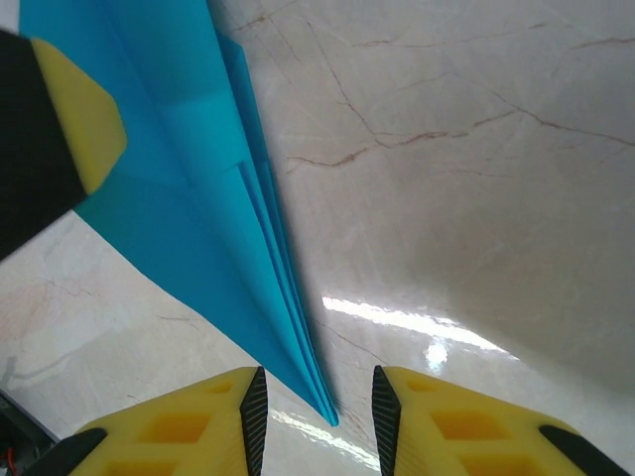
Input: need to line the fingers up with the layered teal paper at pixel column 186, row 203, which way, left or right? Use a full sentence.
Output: Aligning the TCP with the layered teal paper at pixel column 186, row 203 requires a shift to the left.
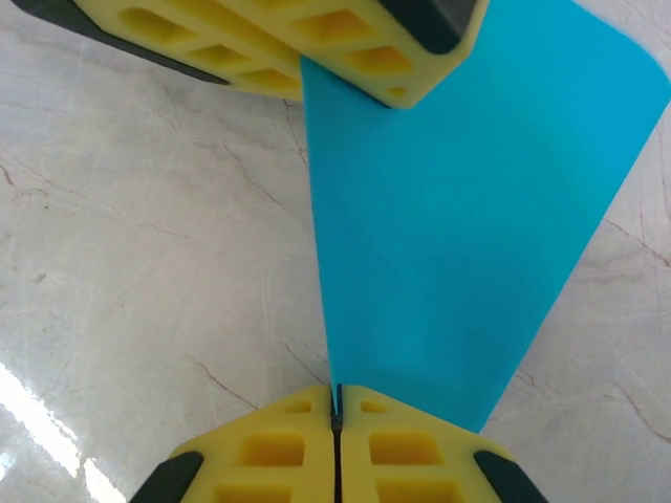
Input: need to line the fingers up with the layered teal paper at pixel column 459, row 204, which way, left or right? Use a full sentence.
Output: Aligning the TCP with the layered teal paper at pixel column 459, row 204 requires a shift to the right.
